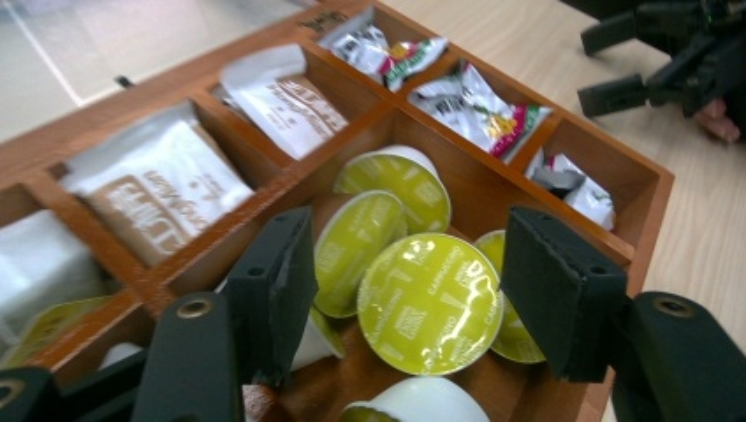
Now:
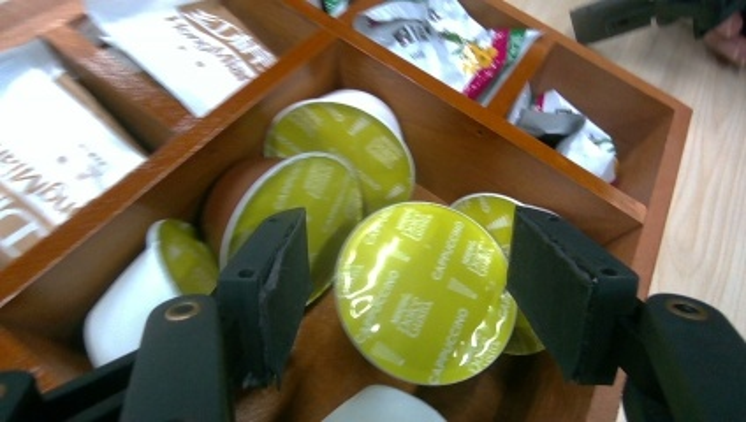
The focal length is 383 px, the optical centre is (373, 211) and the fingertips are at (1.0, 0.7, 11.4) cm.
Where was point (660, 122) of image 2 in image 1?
[649, 184]
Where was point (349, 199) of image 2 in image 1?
[399, 229]
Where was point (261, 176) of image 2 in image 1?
[343, 205]
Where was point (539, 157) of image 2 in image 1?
[548, 204]
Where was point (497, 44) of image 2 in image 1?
[516, 117]
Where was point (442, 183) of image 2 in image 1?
[470, 224]
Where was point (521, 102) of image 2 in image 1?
[535, 163]
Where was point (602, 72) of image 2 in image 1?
[600, 143]
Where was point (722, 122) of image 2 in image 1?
[712, 189]
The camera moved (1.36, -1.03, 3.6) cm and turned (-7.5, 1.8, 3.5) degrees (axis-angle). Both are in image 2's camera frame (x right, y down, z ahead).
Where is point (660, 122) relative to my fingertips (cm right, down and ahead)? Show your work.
Match in image 1: (649, 184)
Lens distortion: small
Corrected for the turn = (649, 184) rotated by (7.5, -1.8, -3.5) degrees = (633, 117)
Shift in x = 633 - 660 = -27 px
Pixels from centre = 633 - 373 = 260 px
Depth = (focal length * move right - pixels from centre * move ahead) / shift = (383 * 1.36 - 260 * 3.6) / (-27) = (520.88 - 936) / (-27) = -415.12 / (-27) = 15.4 cm
Right of the camera ~ 11.7 cm
Down from the camera ~ -3.6 cm
From the fingertips = (right, down, depth) - fingertips = (11.7, -3.6, 15.4) - (1.0, 0.7, 11.4) = (10.7, -4.3, 4.0) cm
Between the fingers? no
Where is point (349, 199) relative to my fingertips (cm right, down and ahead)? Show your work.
Match in image 1: (399, 229)
Lens distortion: small
Corrected for the turn = (399, 229) rotated by (7.5, -1.8, -3.5) degrees = (386, 178)
Shift in x = 386 - 349 = 37 px
Pixels from centre = 386 - 373 = 13 px
Depth = (focal length * move right - pixels from centre * move ahead) / shift = (383 * 1.36 - 13 * 3.6) / 37 = (520.88 - 46.8) / 37 = 474.08 / 37 = 12.8 cm
Right of the camera = (x - centre x) * depth / focal length = (349 - 373) * 12.8 / 383 = -0.8 cm
Down from the camera = (y - centre y) * depth / focal length = (199 - 211) * 12.8 / 383 = -0.4 cm
From the fingertips = (right, down, depth) - fingertips = (-0.8, -0.4, 12.8) - (1.0, 0.7, 11.4) = (-1.8, -1.1, 1.4) cm
Between the fingers? no
